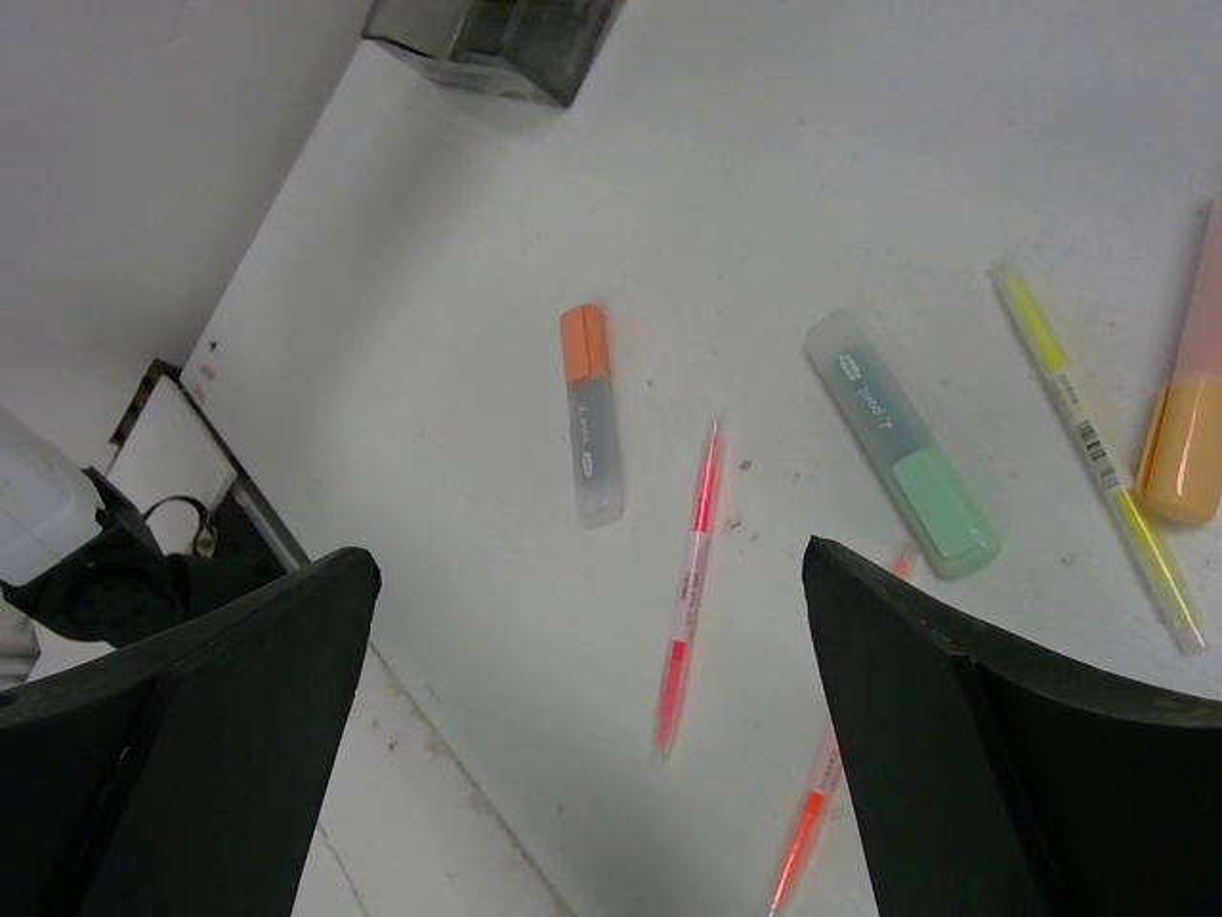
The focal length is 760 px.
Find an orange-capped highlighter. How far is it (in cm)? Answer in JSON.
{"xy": [592, 411], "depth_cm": 38.2}
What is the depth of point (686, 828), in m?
0.309
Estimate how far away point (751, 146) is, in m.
0.378
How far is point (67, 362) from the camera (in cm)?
64.7
